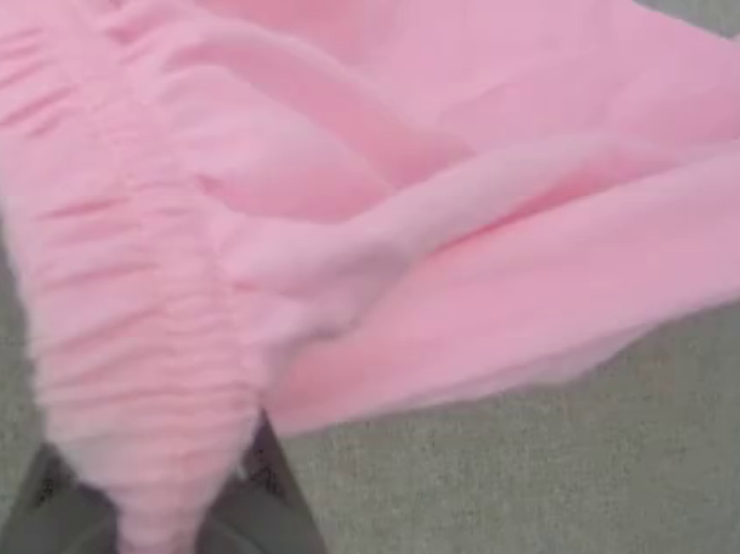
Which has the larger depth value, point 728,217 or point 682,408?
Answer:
That would be point 682,408.
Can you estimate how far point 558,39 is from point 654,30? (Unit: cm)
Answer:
4.2 cm
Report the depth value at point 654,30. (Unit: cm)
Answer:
I'd estimate 29.2 cm.
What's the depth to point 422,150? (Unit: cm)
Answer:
It's 19.2 cm away.
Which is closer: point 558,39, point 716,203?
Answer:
point 716,203
